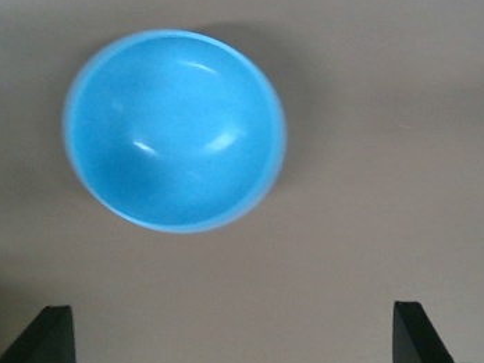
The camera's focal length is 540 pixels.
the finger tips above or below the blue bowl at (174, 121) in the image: below
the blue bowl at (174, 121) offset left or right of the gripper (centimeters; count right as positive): -5.8
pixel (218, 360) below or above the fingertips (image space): below
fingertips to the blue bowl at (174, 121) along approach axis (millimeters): 224
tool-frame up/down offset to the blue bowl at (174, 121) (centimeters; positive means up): 3.5
